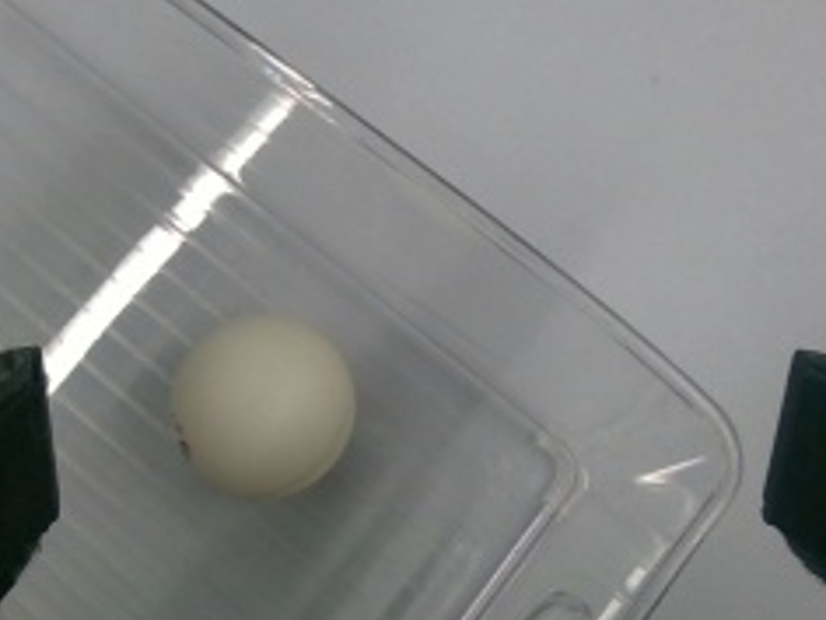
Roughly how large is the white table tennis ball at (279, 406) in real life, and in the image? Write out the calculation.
Physical size ≈ 4.1 cm
Edges: (173, 406), (355, 406)
Size in the image = 355 - 173 = 182 px
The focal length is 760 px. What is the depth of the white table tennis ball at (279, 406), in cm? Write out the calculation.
Distance from the camera = focal length · physical size / size in the image = 760 · 4.1 / 182 = 17.1 cm
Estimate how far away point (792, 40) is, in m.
0.219
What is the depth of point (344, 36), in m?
0.218
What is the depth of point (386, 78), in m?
0.215
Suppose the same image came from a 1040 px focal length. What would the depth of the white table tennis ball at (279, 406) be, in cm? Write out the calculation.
Distance from the camera = focal length · physical size / size in the image = 1040 · 4.1 / 182 = 23.4 cm
